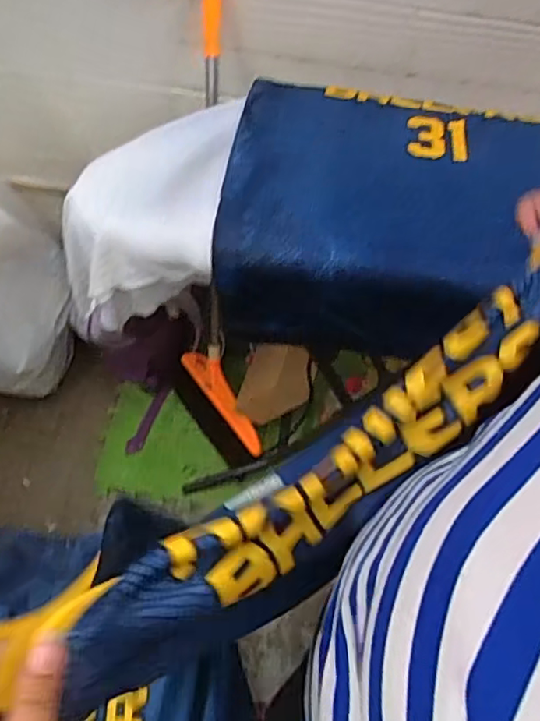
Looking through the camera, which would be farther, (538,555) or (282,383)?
(282,383)

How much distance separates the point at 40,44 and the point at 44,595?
908 mm

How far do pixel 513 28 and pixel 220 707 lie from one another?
1.017 metres

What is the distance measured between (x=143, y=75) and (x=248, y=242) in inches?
22.14

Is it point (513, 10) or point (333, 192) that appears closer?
point (333, 192)

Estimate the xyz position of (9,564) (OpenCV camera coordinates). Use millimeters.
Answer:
(-305, 238, 710)

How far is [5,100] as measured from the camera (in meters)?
1.105

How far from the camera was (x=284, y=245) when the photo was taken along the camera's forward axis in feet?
2.318

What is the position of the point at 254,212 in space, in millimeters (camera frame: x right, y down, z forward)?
(-19, -184, 723)

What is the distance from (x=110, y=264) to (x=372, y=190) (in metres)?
0.381

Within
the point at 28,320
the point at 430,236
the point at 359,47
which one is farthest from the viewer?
the point at 28,320

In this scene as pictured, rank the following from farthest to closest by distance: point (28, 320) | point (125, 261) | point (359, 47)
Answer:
point (28, 320) → point (359, 47) → point (125, 261)

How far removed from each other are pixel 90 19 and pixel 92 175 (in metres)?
0.338

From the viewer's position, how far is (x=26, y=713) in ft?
0.919

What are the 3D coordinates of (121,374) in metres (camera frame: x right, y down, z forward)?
(-0.351, 0.032, 1.401)

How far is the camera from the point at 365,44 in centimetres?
95.9

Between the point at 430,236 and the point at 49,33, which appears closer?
the point at 430,236

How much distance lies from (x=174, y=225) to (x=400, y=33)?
50.2cm

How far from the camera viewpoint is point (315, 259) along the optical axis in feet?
2.324

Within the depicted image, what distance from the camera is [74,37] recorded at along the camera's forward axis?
1.018m

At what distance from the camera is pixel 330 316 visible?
30.67 inches

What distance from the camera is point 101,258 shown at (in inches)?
33.37

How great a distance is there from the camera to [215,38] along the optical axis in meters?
0.954
